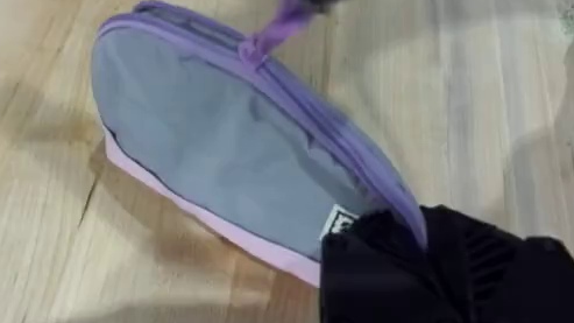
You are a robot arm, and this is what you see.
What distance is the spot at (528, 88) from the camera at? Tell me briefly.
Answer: 34.5 cm, roughly.
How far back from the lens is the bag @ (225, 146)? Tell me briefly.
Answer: Close to 20.8 cm.
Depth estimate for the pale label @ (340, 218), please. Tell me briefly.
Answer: Close to 21.4 cm.
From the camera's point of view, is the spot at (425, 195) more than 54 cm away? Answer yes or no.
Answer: No.
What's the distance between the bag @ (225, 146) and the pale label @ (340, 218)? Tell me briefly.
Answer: About 6.8 cm, straight-line.
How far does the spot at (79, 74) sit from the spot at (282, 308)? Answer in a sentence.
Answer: That's roughly 20.2 cm.
